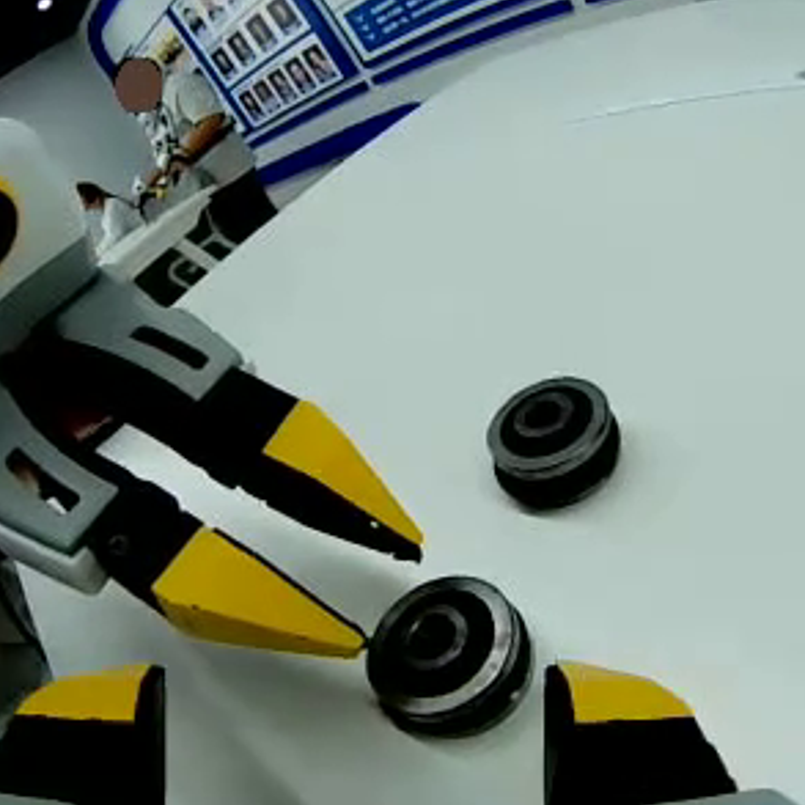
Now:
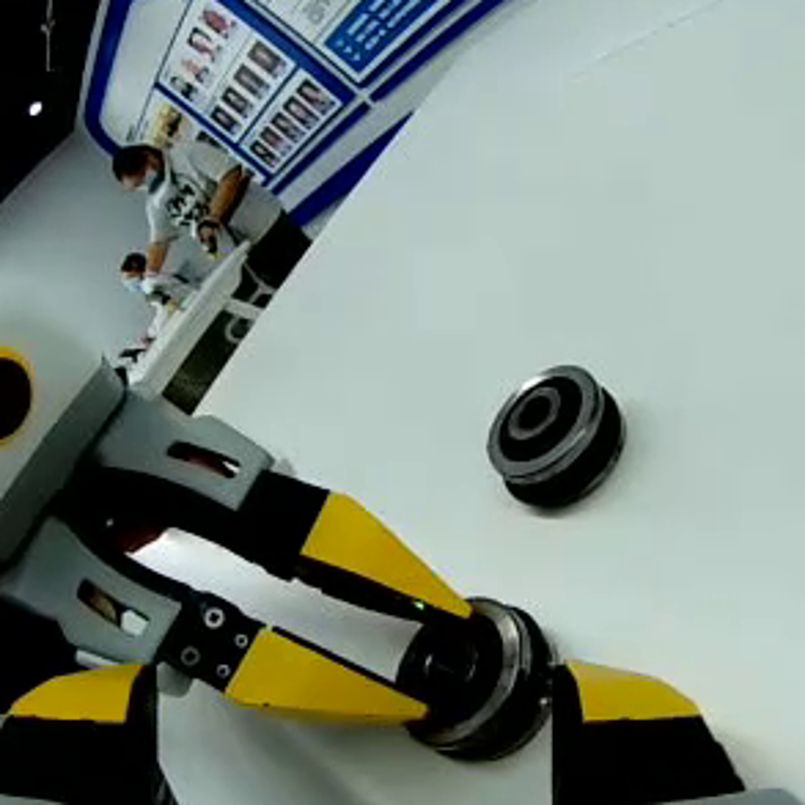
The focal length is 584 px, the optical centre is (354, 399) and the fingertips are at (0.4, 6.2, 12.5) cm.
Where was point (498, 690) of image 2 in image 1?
[489, 671]
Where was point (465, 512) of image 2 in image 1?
[455, 495]
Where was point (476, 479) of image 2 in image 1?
[463, 465]
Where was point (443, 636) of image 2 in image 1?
[429, 608]
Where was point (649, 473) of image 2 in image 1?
[646, 495]
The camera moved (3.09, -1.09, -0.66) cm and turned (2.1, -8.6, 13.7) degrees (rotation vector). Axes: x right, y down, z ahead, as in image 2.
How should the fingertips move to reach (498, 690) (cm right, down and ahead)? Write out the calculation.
In image 1: (489, 671)
Lens distortion: large, but it has little effect on this depth
With the camera's turn undone = (489, 671) rotated by (-2.1, 8.6, -13.7) degrees = (657, 660)
Shift in x = 657 - 498 = 159 px
Pixels from centre = 657 - 354 = 303 px
Depth = (focal length * move right - pixels from centre * move ahead) / shift = (584 * 3.09 - 303 * (-0.66)) / 159 = (1804.56 - (-199.98)) / 159 = 2004.54 / 159 = 12.6 cm
Right of the camera: about 3.5 cm
Down from the camera: about 7.0 cm
From the fingertips = (right, down, depth) - fingertips = (3.5, 7.0, 12.6) - (0.4, 6.2, 12.5) = (3.1, 0.8, 0.1) cm
Would the fingertips close on that exact spot? maybe
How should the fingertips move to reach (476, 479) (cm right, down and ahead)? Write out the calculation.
In image 1: (463, 465)
Lens distortion: small
With the camera's turn undone = (463, 465) rotated by (-2.1, 8.6, -13.7) degrees = (573, 450)
Shift in x = 573 - 476 = 97 px
Pixels from centre = 573 - 354 = 219 px
Depth = (focal length * move right - pixels from centre * move ahead) / shift = (584 * 3.09 - 219 * (-0.66)) / 97 = (1804.56 - (-144.54)) / 97 = 1949.1 / 97 = 20.1 cm
Right of the camera = (x - centre x) * depth / focal length = (476 - 354) * 20.1 / 584 = 4.2 cm
Down from the camera = (y - centre y) * depth / focal length = (479 - 399) * 20.1 / 584 = 2.8 cm
From the fingertips = (right, down, depth) - fingertips = (4.2, 2.8, 20.1) - (0.4, 6.2, 12.5) = (3.8, -3.4, 7.6) cm
Would the fingertips close on that exact spot? no
